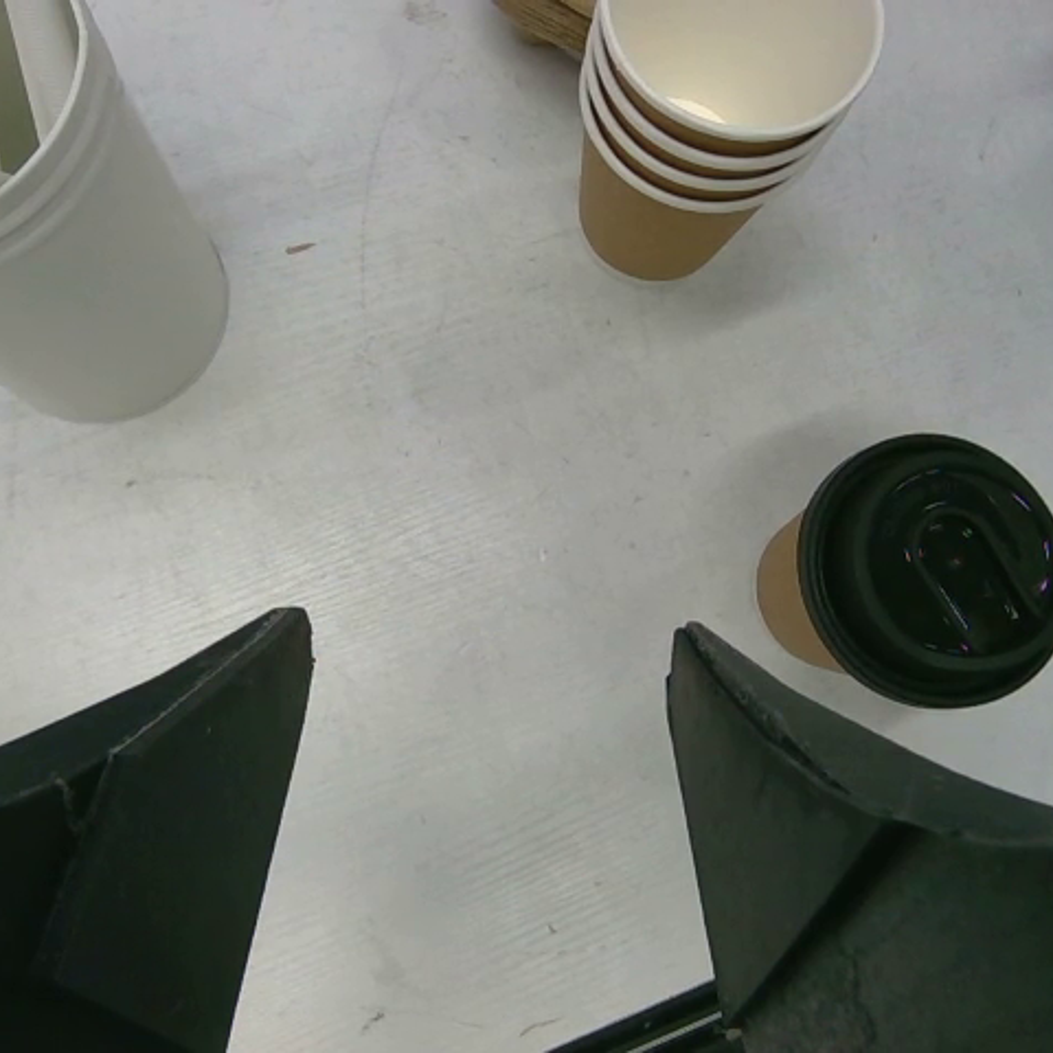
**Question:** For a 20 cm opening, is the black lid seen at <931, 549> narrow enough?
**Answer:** Yes.

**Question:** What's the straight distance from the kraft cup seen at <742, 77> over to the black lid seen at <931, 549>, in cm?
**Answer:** 16.0

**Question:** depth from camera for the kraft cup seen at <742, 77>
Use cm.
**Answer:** 27.2

